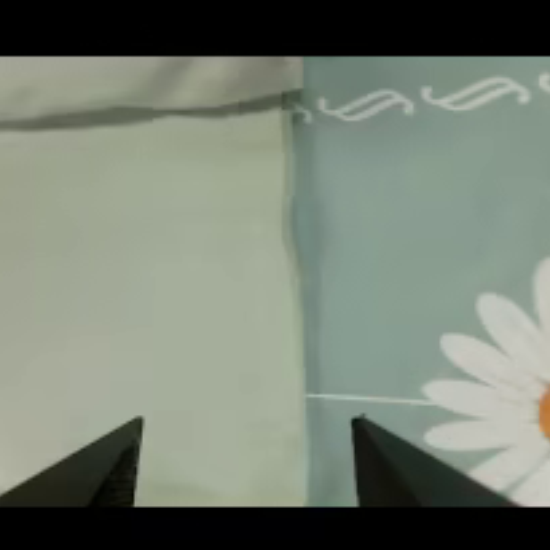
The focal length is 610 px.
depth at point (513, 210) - 22 centimeters
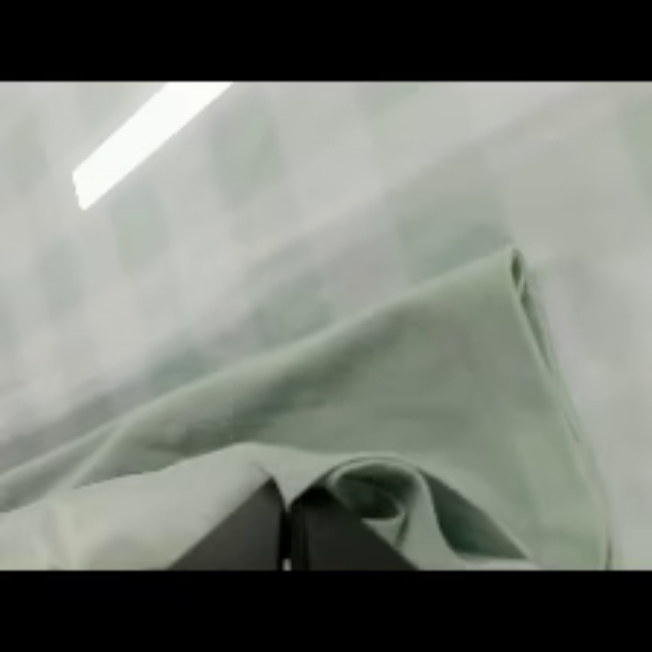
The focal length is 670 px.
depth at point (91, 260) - 37 centimeters
